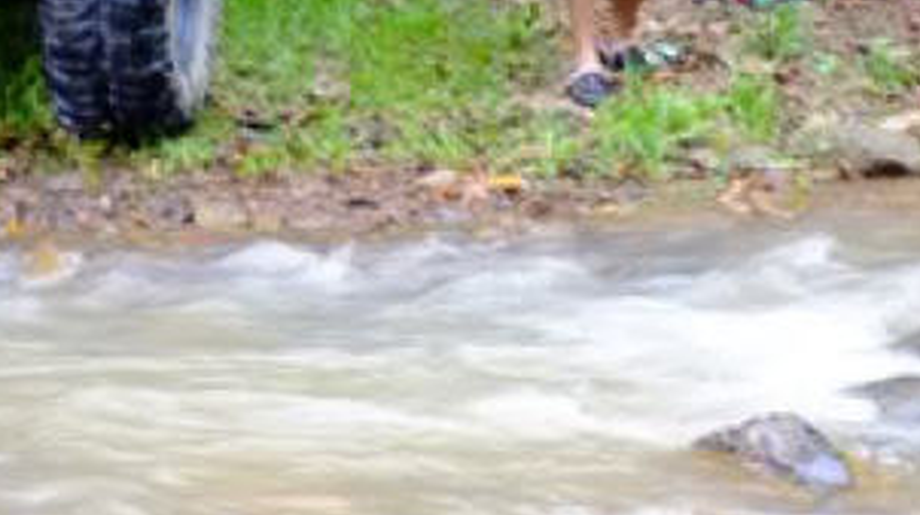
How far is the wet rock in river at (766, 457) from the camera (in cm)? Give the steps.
Endpoints: (698, 439), (854, 483)
Real span ≈ 27.7 cm
Span in the image = √((854 − 698)² + (483 − 439)²) = 162 px
Focal length ≈ 3270 px
Distance = focal length × real span / span in the image = 3270 × 27.7 / 162 = 559.1 cm
